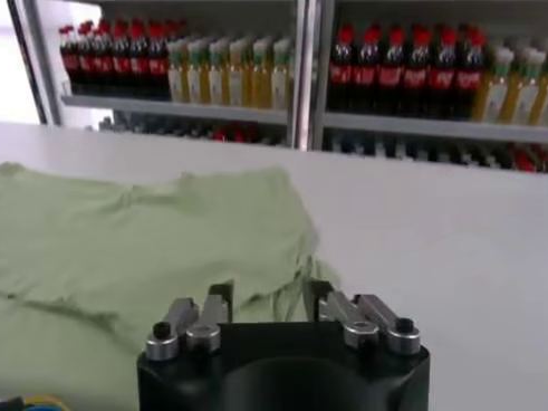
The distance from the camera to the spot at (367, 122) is 114.2 centimetres.
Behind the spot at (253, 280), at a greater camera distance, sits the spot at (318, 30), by 62.9 centimetres.
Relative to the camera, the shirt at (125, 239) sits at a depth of 44.3 centimetres.
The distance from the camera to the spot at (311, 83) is 104.8 centimetres.
